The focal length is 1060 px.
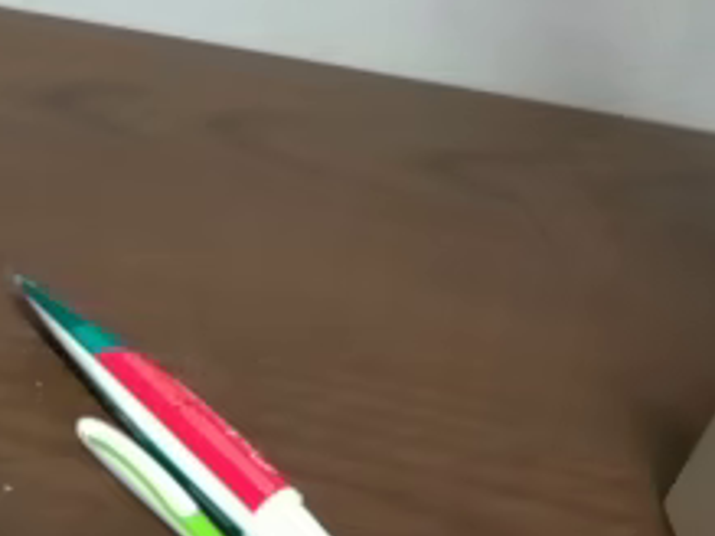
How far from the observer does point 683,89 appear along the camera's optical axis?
0.672 m

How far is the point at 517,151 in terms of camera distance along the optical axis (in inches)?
23.46

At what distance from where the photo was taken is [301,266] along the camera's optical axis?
17.68 inches

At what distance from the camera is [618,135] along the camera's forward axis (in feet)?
2.144

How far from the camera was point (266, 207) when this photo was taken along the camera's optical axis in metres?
0.481

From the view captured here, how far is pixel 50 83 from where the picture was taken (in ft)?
1.717

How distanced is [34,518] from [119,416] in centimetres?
4.6

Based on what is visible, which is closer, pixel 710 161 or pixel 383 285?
pixel 383 285

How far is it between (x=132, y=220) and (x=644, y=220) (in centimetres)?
27.1

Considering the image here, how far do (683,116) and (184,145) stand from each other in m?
0.335

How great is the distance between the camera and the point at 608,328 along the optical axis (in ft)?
1.554

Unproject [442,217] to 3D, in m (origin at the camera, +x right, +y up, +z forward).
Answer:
(0.039, 0.025, 0.515)

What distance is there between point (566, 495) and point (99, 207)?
0.218 m

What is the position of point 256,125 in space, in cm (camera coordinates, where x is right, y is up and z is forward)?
(-5.3, 7.3, 54.3)

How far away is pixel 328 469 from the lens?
35.6 cm

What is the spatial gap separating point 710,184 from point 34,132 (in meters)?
0.377

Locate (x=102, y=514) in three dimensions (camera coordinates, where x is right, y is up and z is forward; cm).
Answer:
(-7.6, -7.3, 31.1)

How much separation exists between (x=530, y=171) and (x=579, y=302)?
0.380 feet

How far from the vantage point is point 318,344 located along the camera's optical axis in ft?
1.337
